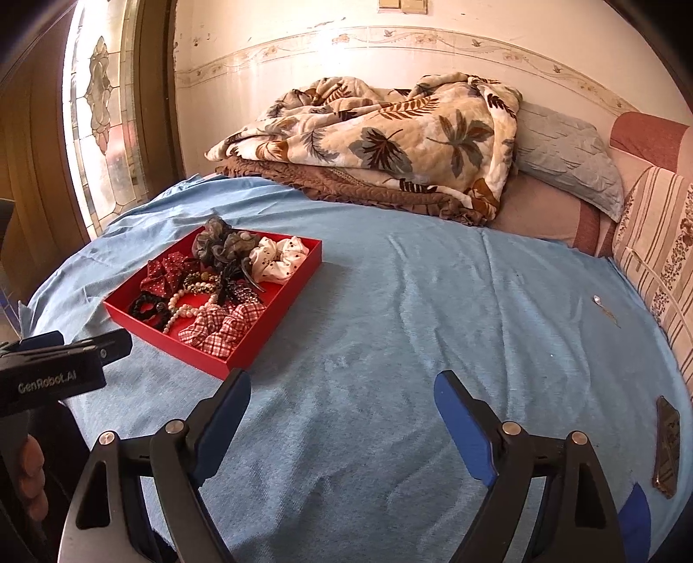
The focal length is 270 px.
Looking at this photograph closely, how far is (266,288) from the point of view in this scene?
1.096 ft

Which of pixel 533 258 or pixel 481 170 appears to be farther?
pixel 481 170

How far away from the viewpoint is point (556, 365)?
23.5 cm

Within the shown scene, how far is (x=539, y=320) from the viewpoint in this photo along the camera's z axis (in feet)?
0.98

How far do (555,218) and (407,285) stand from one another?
0.50 meters

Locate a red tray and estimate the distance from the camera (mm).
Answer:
(242, 359), 226 mm

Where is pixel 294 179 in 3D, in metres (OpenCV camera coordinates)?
(-0.129, -0.321, 0.654)

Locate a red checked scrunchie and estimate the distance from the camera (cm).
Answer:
(221, 327), 25.0 cm

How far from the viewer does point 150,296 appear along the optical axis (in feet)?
0.92

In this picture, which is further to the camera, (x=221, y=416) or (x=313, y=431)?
(x=313, y=431)

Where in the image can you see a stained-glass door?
(99, 126)

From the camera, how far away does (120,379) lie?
0.662 ft

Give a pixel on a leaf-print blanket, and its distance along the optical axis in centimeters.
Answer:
[390,138], 49.5 centimeters

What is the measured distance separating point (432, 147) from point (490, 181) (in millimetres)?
149

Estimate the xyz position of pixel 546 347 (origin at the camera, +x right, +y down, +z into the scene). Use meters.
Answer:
(0.260, 0.062, 0.260)

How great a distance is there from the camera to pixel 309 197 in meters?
0.63

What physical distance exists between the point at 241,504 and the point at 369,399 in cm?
13.9

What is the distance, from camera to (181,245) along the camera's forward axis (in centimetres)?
38.0

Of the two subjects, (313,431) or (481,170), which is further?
(481,170)

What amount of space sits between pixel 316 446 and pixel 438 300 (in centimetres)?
23.8

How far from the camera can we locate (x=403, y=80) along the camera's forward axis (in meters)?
0.64
